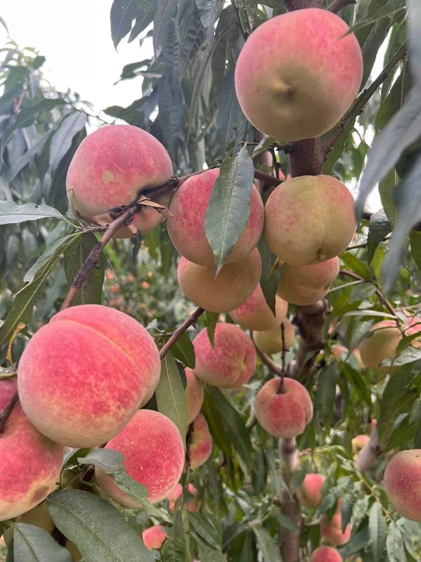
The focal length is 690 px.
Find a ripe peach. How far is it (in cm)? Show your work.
Location: (87, 374)
Edge pixels: (36, 427), (138, 322)
Apparent size = √((138 - 36)² + (427 - 322)²) = 146 px
Real size ≈ 8.4 cm
Depth = focal length · real size / apparent size = 690 · 8.4 / 146 = 39.7 cm
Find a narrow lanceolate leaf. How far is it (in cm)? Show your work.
Location: (229, 205)
Edge pixels: (215, 274), (242, 147)
Apparent size = √((242 - 215)² + (274 - 147)²) = 130 px
Real size ≈ 8.3 cm
Depth = focal length · real size / apparent size = 690 · 8.3 / 130 = 44.1 cm
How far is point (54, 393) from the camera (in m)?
0.389
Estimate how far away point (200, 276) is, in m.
0.568
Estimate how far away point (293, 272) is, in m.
0.611
